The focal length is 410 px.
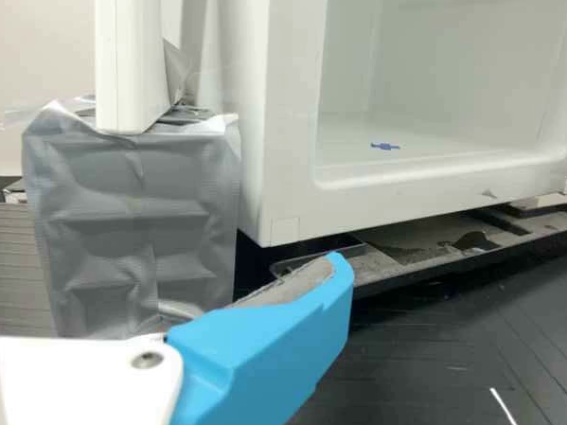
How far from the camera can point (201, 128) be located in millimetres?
193

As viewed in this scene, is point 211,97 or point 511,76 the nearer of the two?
point 211,97

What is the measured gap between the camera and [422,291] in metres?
0.27

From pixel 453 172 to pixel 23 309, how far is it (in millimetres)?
298

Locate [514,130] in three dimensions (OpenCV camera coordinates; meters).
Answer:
(0.222, -0.079, 0.402)

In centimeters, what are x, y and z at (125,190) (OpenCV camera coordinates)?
(-7.4, -1.0, 19.3)

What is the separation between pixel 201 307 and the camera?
225 millimetres

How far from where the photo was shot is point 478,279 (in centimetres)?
29.3

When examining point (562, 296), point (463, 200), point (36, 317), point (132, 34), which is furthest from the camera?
point (463, 200)

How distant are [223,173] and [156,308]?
3.22 inches

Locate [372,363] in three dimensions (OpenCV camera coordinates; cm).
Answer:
(4.5, 7.7, 21.2)

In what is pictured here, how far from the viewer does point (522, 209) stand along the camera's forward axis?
365 mm

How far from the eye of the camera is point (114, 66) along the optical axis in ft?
0.57

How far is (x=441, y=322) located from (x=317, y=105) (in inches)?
5.73

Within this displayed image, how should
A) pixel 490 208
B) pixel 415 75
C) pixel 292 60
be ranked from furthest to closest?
pixel 415 75 → pixel 490 208 → pixel 292 60

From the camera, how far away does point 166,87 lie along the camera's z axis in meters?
0.23

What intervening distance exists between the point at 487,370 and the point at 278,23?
200mm

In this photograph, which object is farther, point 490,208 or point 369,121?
point 369,121

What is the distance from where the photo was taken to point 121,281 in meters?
0.21

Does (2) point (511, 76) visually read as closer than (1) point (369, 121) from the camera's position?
Yes

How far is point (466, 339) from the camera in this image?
233 mm

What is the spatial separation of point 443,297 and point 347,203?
0.09 meters

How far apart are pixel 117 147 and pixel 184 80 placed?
9.1 cm
